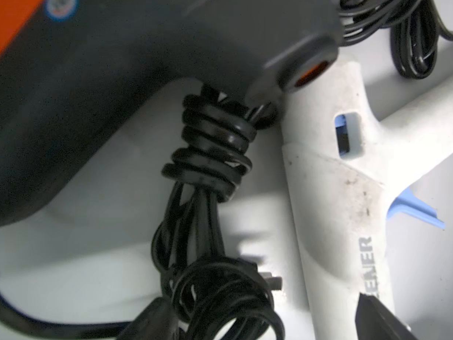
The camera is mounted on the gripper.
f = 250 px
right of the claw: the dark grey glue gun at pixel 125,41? no
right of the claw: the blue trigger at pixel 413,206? yes
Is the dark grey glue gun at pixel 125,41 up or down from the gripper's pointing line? up
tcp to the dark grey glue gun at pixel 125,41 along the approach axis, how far around 0.01m
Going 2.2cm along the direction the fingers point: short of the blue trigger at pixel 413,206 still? yes
